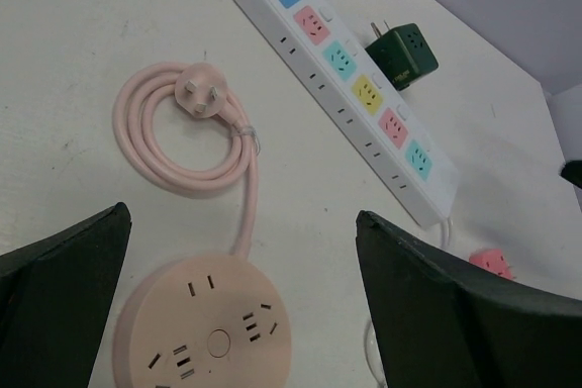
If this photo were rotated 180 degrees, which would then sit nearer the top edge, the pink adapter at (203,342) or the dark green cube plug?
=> the pink adapter
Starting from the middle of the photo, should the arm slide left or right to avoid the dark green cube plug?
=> left
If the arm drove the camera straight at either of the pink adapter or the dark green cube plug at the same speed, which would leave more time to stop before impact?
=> the dark green cube plug
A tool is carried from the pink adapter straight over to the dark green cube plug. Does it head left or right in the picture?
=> right
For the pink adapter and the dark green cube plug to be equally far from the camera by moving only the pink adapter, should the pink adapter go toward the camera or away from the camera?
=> away from the camera
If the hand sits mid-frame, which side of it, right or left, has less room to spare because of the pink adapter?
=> left
